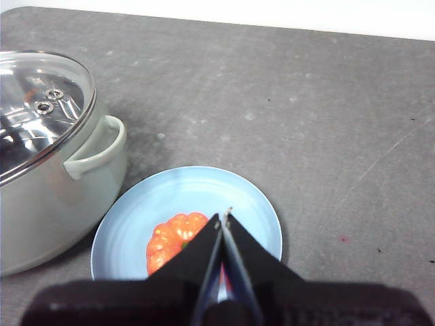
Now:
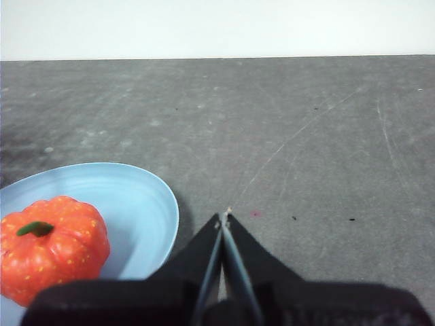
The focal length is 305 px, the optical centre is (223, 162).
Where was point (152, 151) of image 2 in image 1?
[249, 152]
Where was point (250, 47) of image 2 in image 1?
[348, 21]
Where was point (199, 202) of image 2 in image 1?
[293, 216]
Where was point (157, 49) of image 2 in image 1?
[248, 14]
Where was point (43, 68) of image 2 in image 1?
[138, 27]
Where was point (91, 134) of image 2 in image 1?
[194, 123]
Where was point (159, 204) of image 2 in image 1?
[261, 216]
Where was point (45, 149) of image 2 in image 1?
[158, 135]
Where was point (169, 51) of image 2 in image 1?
[260, 18]
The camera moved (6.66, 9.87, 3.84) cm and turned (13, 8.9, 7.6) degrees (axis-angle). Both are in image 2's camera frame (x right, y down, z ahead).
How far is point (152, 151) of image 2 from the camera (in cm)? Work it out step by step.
Same point in image 1: (249, 152)
Lens distortion: small
Corrected for the turn = (249, 152) rotated by (-13, -8.9, -7.6) degrees = (205, 222)
Disparity in y = 222 - 151 = 71 px
Pixels from centre = 222 - 162 = 60 px
Depth = (focal length * move down - pixels from centre * move ahead) / disparity = (305 * 9.87 - 60 * 3.84) / 71 = (3010.35 - 230.4) / 71 = 2779.95 / 71 = 39.2 cm
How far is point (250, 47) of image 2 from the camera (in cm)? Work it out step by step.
Same point in image 1: (348, 21)
Lens distortion: small
Corrected for the turn = (348, 21) rotated by (-13, -8.9, -7.6) degrees = (276, 92)
Disparity in y = 92 - 47 = 45 px
Pixels from centre = 92 - 162 = -70 px
Depth = (focal length * move down - pixels from centre * move ahead) / disparity = (305 * 9.87 - (-70) * 3.84) / 45 = (3010.35 - (-268.8)) / 45 = 3279.15 / 45 = 72.9 cm
